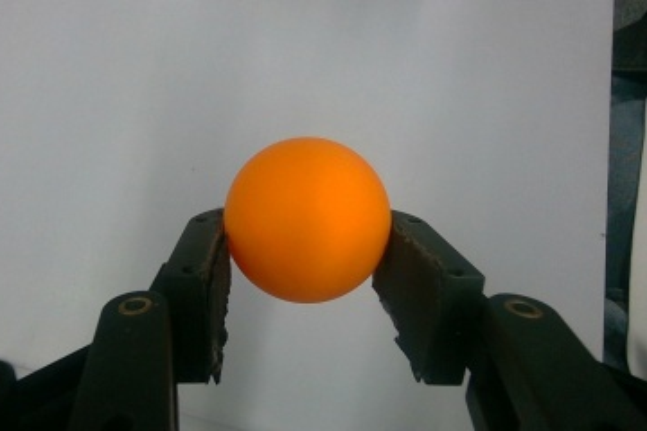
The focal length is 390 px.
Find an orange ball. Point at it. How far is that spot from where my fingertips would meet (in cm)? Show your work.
Where the fingertips would meet: at (302, 241), depth ≈ 11.4 cm
Orange ball: at (308, 211), depth ≈ 7.3 cm
Forward = object depth - fingertip depth = 7.3 - 11.4 = -4.1 cm
Right of the fingertips ≈ -0.2 cm
Down from the fingertips ≈ -0.8 cm
Straight-line distance = √(forward² + right² + down²) = √((-4.1)² + (-0.2)² + (-0.8)²) = 4.2 cm
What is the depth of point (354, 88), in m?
0.270
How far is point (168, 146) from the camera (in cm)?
28.1
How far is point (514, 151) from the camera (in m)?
0.247
